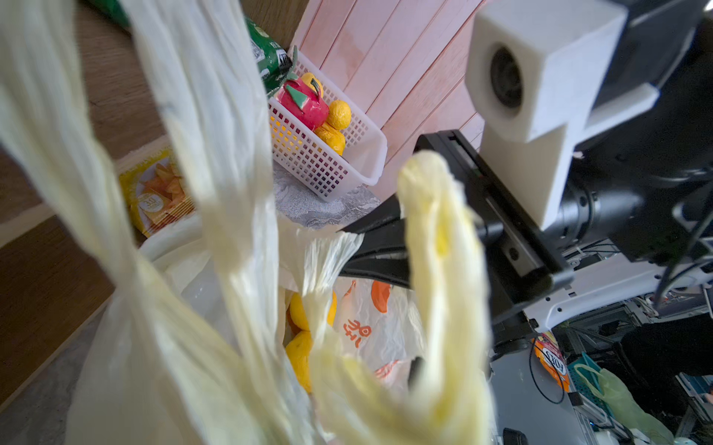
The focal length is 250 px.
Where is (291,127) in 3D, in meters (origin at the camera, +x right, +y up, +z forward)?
(-0.089, 0.149, 0.385)

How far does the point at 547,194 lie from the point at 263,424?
12.7cm

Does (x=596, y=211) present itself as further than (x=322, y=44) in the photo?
No

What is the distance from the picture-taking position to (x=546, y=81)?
6.4cm

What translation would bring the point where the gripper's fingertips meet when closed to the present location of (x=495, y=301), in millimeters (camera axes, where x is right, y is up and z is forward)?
(76, 16, 33)

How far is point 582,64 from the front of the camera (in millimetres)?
62

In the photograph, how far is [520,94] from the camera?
0.074 meters

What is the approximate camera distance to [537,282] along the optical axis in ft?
0.364

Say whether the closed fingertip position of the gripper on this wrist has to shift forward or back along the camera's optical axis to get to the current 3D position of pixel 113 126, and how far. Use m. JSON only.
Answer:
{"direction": "forward", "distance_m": 0.032}

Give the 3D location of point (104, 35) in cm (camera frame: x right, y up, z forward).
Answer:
(-14.9, 11.2, 15.1)

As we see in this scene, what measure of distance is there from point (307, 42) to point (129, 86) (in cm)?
49.3

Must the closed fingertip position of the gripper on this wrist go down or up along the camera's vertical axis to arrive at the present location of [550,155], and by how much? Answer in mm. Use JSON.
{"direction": "up", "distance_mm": 76}

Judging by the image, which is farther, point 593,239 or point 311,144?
point 311,144

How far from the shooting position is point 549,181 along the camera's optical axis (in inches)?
3.79

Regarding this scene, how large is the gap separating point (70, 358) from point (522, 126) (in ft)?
1.035

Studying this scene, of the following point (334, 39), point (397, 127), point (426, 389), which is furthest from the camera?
point (397, 127)

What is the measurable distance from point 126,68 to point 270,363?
18.4cm

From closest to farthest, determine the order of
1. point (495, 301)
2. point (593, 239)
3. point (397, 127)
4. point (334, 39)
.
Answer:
point (495, 301), point (593, 239), point (334, 39), point (397, 127)

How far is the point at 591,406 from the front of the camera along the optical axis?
0.664 metres

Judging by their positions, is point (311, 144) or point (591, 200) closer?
point (591, 200)

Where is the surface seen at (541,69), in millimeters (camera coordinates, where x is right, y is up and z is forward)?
(49, 38, 63)

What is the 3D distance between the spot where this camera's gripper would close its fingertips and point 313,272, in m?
0.042

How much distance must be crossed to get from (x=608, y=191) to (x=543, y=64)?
130mm

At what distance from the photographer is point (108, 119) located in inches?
4.97

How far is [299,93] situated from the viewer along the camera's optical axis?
45.0 centimetres

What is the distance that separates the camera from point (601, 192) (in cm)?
14.3

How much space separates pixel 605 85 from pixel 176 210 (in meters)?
0.321
